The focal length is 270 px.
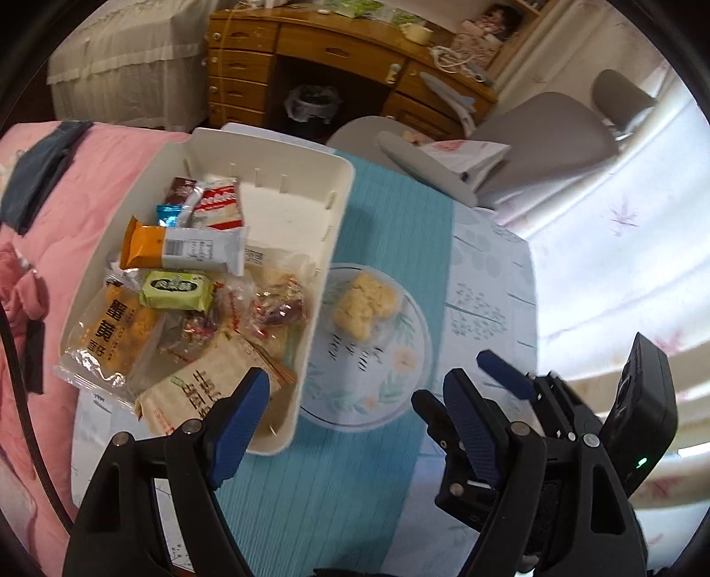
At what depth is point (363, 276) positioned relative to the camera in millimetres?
321

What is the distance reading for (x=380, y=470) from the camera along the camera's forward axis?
280 millimetres

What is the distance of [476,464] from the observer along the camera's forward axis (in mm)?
73

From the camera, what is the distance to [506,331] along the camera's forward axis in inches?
15.81

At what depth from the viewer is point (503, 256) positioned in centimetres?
45.9

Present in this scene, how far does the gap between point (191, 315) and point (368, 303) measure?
0.624 feet

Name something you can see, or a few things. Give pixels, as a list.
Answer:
- white bin (337, 209)

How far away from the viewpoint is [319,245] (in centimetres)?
34.7

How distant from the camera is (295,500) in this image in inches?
9.51

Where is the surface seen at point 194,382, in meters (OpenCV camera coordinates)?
(-0.125, 0.064, 0.182)

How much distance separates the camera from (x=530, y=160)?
18.22 inches

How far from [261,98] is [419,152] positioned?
93.2cm

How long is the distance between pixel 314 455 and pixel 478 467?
243mm

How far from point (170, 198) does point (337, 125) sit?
1.370 m

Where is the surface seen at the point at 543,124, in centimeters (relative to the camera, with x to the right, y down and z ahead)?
(49.3, -45.6, 46.6)

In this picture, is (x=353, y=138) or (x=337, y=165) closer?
(x=337, y=165)

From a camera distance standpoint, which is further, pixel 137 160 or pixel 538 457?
pixel 137 160

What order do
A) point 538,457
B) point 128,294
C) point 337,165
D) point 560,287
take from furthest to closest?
1. point 560,287
2. point 337,165
3. point 128,294
4. point 538,457
